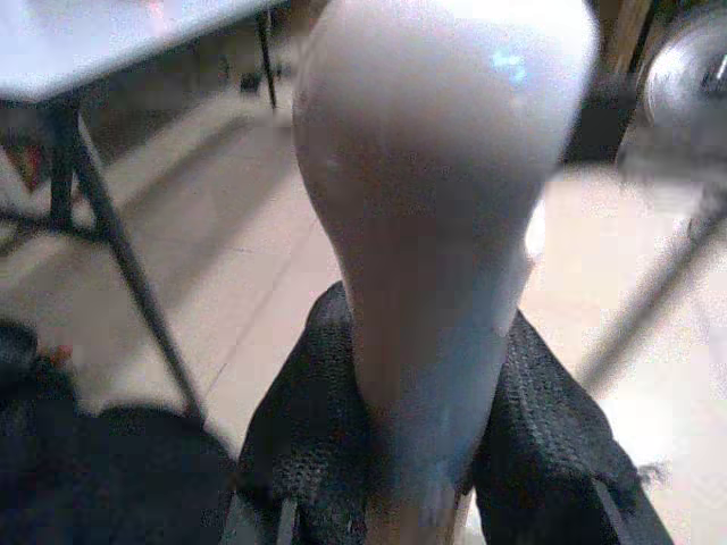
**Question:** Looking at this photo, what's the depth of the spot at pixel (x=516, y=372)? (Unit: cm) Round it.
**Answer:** 7 cm.

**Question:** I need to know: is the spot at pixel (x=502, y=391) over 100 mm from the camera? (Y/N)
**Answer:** N

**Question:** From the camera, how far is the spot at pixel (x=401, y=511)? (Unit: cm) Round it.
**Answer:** The camera is 7 cm from the spot at pixel (x=401, y=511).

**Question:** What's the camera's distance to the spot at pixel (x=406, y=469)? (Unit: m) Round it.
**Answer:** It's roughly 0.06 m from the lens.

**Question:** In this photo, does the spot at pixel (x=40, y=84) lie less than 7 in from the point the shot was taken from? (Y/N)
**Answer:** N

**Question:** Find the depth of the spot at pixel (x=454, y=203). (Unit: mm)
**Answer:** 59 mm, roughly.

